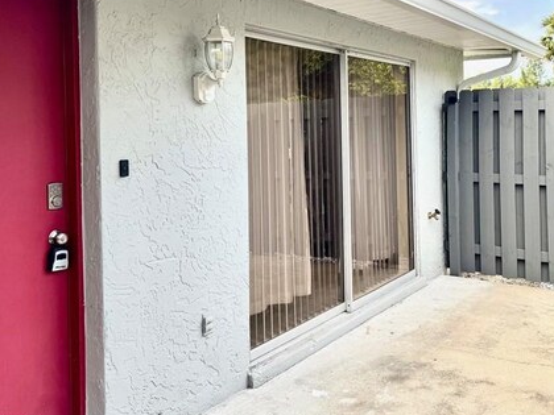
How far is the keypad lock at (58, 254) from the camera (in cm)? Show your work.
Endpoints: (57, 229), (57, 272)
True size ≈ 23.9 cm
Size in the image = 272 - 229 = 43 px
Focal length ≈ 560 px
Distance from the camera = focal length · true size / size in the image = 560 · 23.9 / 43 = 311.3 cm
